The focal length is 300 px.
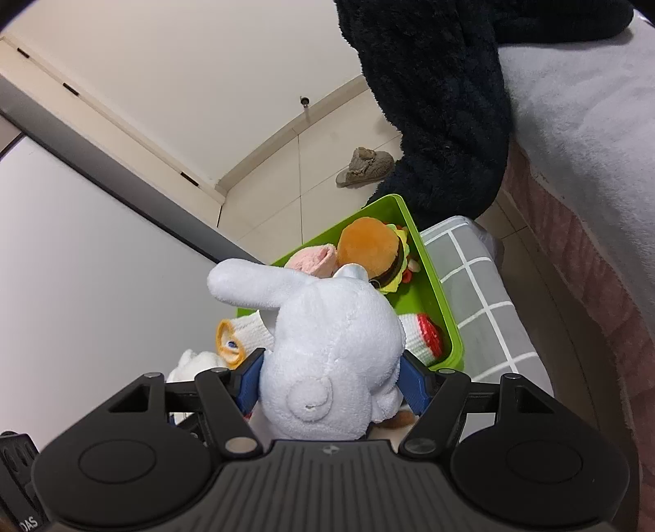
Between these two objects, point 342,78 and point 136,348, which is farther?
point 342,78

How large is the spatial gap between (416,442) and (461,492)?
0.057ft

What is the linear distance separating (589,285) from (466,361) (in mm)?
177

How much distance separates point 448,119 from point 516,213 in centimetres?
42.9

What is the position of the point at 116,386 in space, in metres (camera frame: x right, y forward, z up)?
(-0.363, 0.390, -0.180)

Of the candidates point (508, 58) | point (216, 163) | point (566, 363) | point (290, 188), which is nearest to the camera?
point (508, 58)

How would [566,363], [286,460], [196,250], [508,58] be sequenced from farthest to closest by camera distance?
[196,250]
[566,363]
[508,58]
[286,460]

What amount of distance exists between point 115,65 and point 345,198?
4.740ft

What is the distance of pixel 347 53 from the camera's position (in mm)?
1139

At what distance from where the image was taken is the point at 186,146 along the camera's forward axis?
1.453m

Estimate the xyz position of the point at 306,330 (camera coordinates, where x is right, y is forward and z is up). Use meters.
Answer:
(-0.009, 0.111, -0.019)

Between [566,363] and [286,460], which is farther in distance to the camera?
[566,363]

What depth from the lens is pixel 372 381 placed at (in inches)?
4.33

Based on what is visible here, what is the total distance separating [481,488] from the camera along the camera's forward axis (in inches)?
1.55

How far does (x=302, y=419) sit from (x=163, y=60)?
1.691m

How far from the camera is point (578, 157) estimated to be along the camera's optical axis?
173 millimetres

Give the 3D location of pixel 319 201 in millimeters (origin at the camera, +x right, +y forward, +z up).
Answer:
(-44, 1075, 284)

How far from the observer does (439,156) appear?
30.7cm

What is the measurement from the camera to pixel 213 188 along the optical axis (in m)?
1.606

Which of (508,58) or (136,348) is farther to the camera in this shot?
(136,348)

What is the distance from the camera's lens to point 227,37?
1.008m

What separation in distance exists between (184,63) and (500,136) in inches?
60.34

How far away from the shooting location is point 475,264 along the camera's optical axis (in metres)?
0.269
